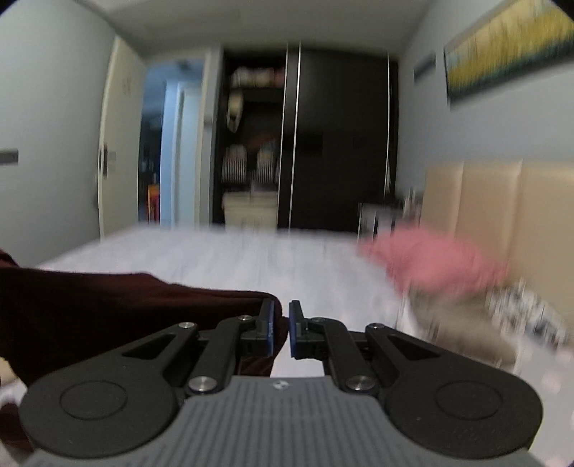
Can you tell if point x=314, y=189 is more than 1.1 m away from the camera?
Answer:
Yes
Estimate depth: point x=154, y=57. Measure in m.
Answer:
2.18 m
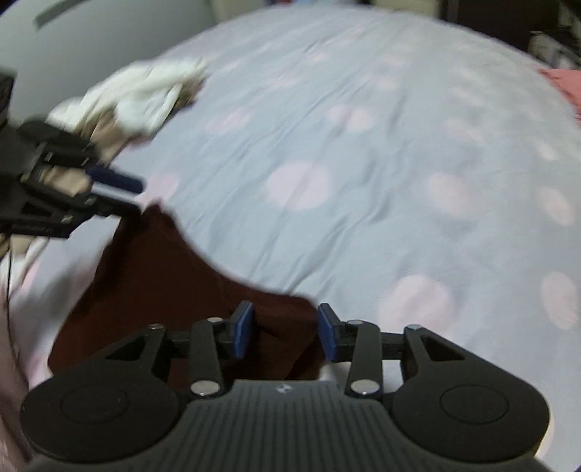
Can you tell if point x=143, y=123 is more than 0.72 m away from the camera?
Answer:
No
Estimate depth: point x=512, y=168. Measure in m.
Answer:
0.28 m
